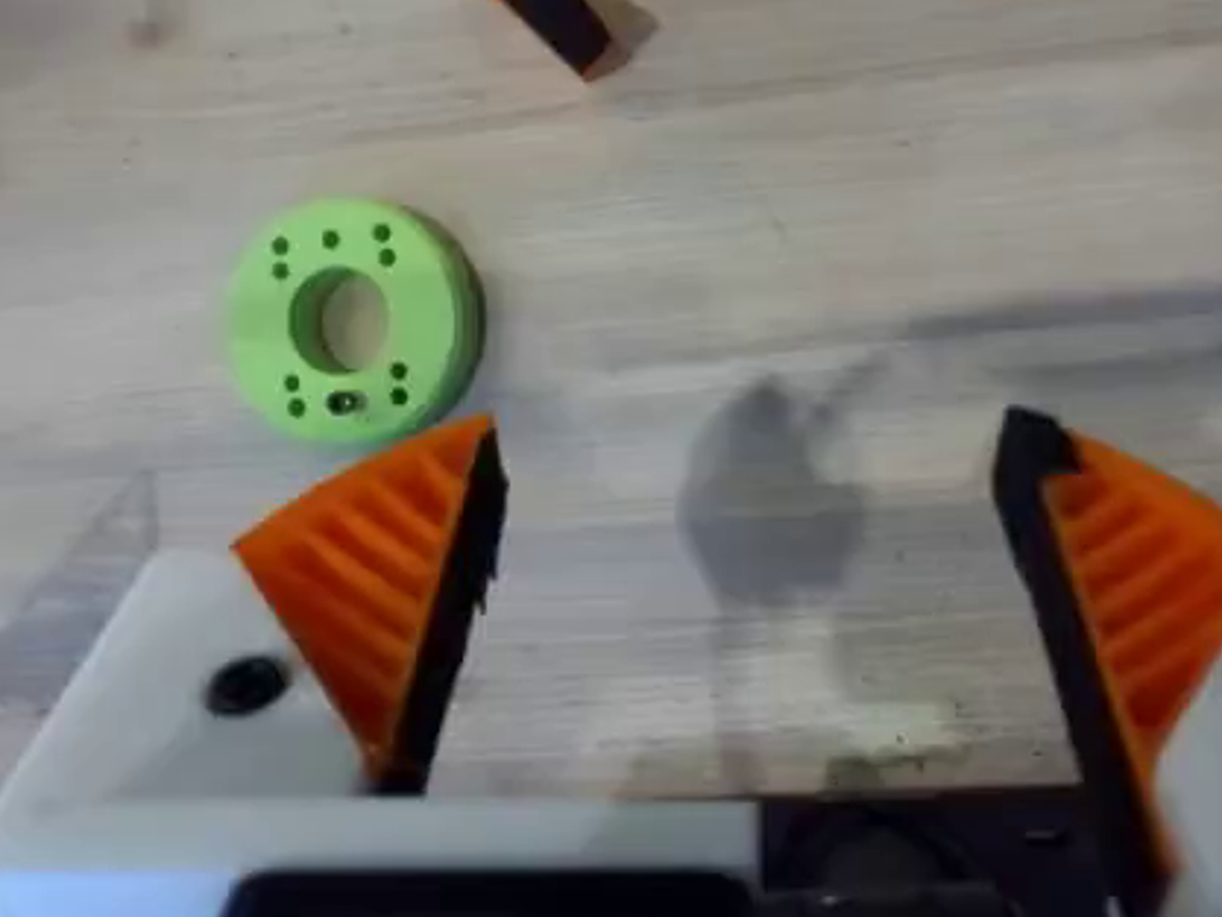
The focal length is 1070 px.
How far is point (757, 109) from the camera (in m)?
0.374
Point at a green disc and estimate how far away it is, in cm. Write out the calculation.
Pixel: (332, 241)
Opposite edges: (230, 320), (482, 320)
Size in pixels = 482 − 230 = 252 px
Actual size ≈ 9.0 cm
Distance = focal length × actual size / size in pixels = 1070 × 9.0 / 252 = 38.2 cm
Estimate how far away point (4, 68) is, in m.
0.412
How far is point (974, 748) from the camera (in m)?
0.367
